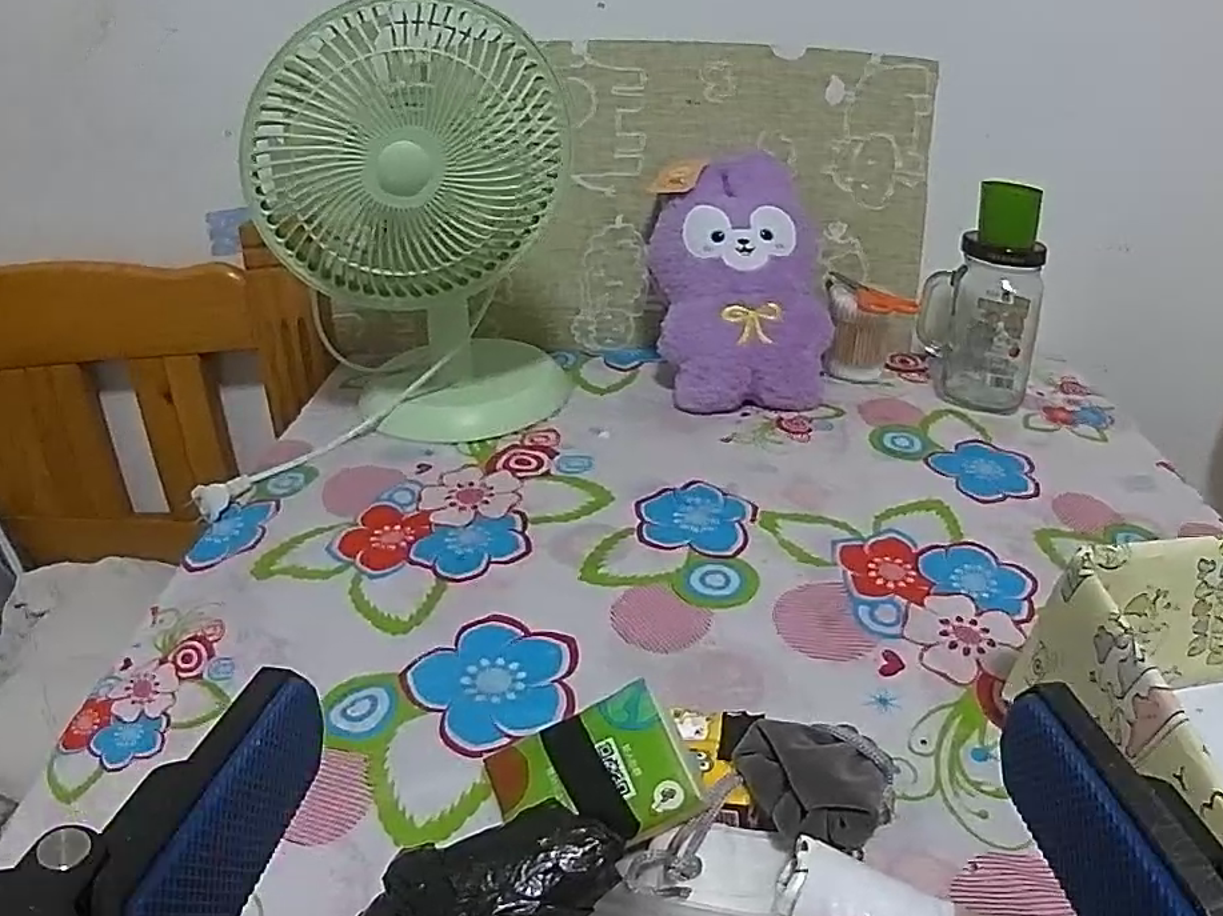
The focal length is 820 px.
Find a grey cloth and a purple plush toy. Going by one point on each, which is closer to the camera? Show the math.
Grey cloth: at (810, 775), depth ~ 27.0 cm
Purple plush toy: at (742, 283), depth ~ 62.5 cm
Comparison: 27.0 < 62.5
Closer to the camera: grey cloth
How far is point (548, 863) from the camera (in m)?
0.234
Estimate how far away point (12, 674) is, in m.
0.450
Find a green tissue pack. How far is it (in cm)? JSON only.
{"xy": [608, 756], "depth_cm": 27.8}
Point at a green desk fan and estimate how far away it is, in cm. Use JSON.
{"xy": [416, 204], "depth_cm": 47.9}
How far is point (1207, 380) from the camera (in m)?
0.805
